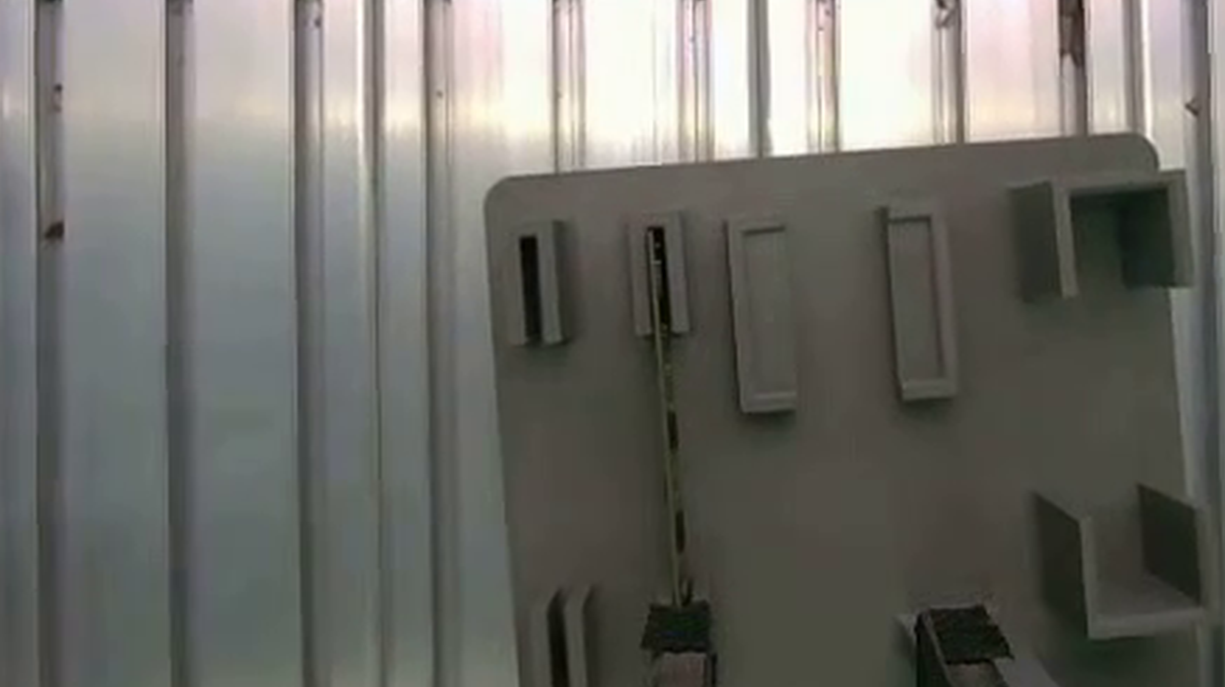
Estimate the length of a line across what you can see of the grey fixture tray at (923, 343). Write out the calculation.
True size ≈ 20.4 cm
Opposite edges: (511, 534), (1182, 487)
Size in pixels = √((1182 − 511)² + (534 − 487)²) = 673 px
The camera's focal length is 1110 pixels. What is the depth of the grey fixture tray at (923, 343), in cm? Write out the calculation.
Depth = focal length × true size / size in pixels = 1110 × 20.4 / 673 = 33.6 cm
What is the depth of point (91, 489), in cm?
33.4
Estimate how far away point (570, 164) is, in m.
0.35
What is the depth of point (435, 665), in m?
0.34
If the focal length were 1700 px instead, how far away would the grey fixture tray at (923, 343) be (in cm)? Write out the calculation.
Depth = focal length × true size / size in pixels = 1700 × 20.4 / 673 = 51.5 cm
